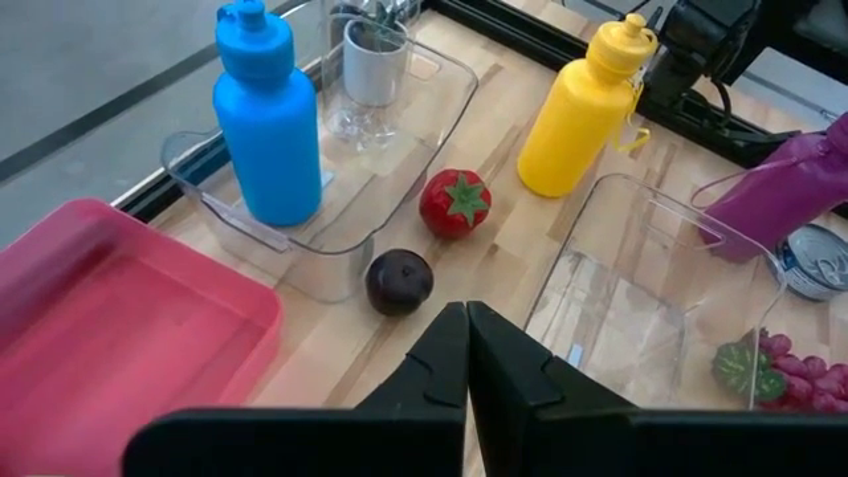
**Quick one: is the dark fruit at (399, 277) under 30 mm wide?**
No.

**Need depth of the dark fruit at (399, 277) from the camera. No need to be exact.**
348 mm or so.

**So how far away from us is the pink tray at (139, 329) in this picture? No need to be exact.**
Roughly 338 mm from the viewpoint.

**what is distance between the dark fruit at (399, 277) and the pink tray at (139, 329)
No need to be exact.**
Looks like 211 mm.

